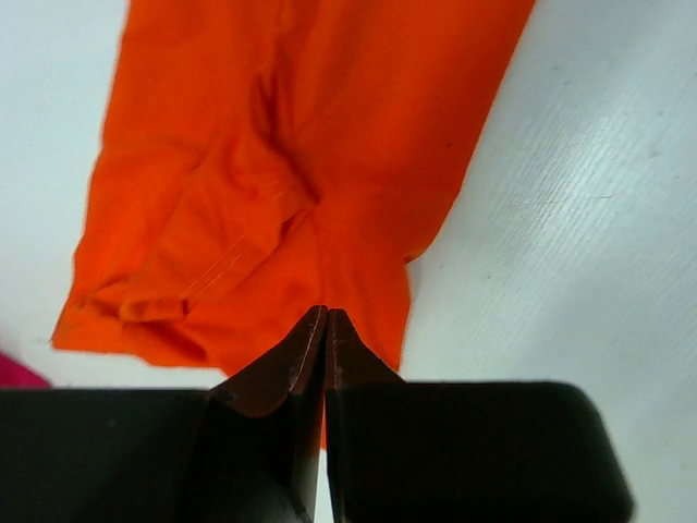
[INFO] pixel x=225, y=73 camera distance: 214 mm
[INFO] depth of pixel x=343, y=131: 215 mm
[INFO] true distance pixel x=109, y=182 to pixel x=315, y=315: 189 mm
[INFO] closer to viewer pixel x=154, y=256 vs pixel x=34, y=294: pixel x=154, y=256
